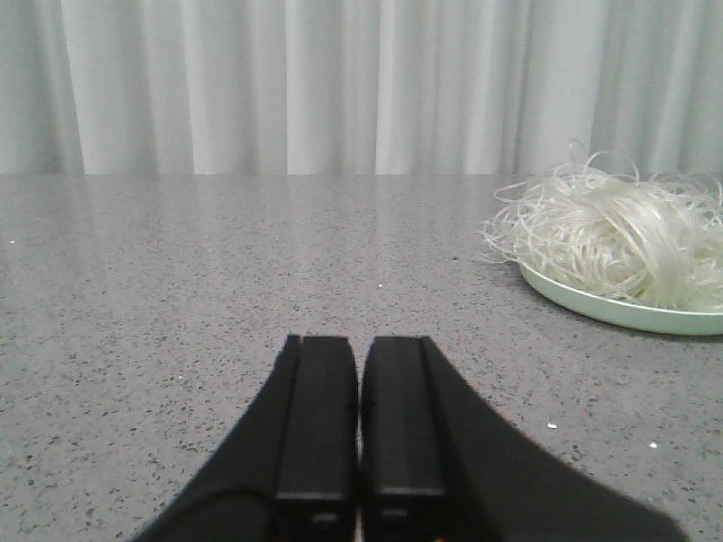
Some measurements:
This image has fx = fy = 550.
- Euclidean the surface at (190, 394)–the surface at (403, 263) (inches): 8.8
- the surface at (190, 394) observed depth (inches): 11.3
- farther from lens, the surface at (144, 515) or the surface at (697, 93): surface at (697, 93)
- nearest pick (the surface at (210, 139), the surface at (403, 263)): surface at (403, 263)
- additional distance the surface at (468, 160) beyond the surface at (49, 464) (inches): 22.1
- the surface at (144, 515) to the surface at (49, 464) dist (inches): 2.3
